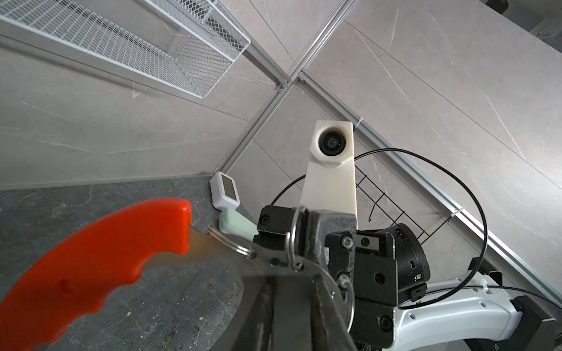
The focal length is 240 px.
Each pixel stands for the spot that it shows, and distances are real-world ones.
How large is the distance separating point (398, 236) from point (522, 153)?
67.9 centimetres

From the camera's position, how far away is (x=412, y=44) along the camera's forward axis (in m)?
0.691

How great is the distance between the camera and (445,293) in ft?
0.948

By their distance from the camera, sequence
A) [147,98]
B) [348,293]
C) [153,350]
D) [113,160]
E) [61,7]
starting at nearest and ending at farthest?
[348,293] → [61,7] → [153,350] → [147,98] → [113,160]

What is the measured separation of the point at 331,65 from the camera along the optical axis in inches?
30.72

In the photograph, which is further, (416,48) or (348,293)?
(416,48)

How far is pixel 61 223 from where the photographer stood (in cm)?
41.5

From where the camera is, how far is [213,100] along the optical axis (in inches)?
25.01

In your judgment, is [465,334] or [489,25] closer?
[465,334]

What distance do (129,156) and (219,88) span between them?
10.28 inches

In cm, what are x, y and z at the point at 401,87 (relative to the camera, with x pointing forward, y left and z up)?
(70.8, -37.8, 26.0)

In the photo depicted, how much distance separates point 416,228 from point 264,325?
0.766m

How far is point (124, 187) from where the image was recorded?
560 mm

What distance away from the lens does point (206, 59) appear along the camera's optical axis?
0.423 meters

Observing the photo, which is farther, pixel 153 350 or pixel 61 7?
pixel 153 350

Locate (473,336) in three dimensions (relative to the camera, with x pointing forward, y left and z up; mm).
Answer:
(278, -231, -179)

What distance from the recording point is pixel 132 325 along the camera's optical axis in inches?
14.96

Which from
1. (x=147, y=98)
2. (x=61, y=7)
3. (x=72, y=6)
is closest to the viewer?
(x=61, y=7)

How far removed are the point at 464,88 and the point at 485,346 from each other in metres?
0.624

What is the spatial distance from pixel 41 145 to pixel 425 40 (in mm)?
944

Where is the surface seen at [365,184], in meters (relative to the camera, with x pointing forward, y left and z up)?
(0.751, -0.277, -0.025)

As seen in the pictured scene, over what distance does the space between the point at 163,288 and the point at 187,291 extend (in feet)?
0.148

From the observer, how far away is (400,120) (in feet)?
2.342
